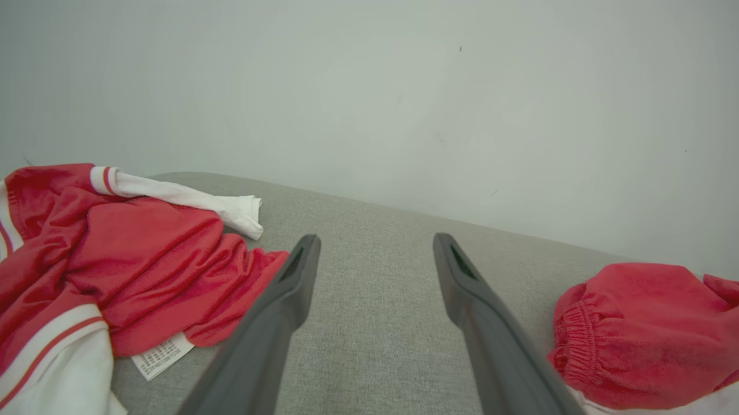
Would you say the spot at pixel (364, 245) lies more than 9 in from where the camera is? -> yes
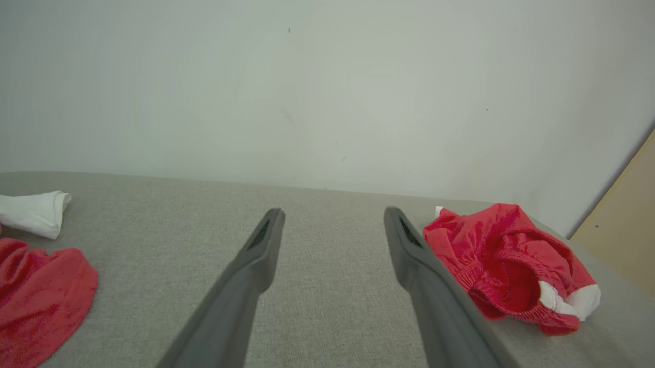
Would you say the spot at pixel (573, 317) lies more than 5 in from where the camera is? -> yes
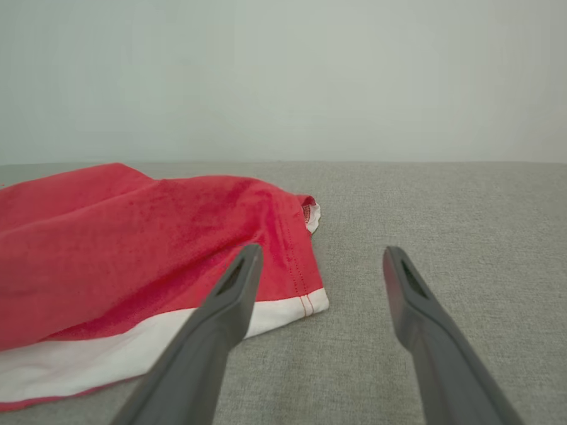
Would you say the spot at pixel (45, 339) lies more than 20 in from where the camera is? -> no
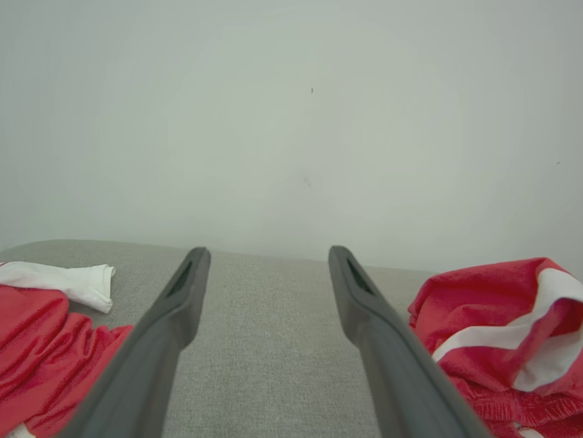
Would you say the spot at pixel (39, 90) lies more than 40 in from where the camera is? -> no
